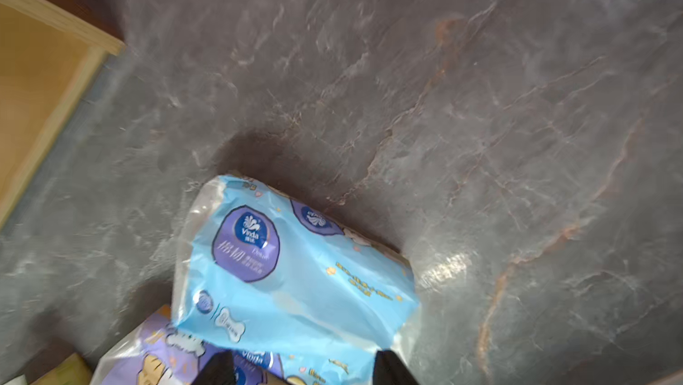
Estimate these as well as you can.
Query: To avoid crossing, the arm entering from the image's right edge should take which object, the light blue pack at x=288, y=286 or the purple pack at x=146, y=373?
A. the purple pack B. the light blue pack
Result: B.
Query: If a cursor that belongs on the light blue pack at x=288, y=286 sat on the purple pack at x=146, y=373 instead, which way would it be off, left or right?
A. left B. right
Result: A.
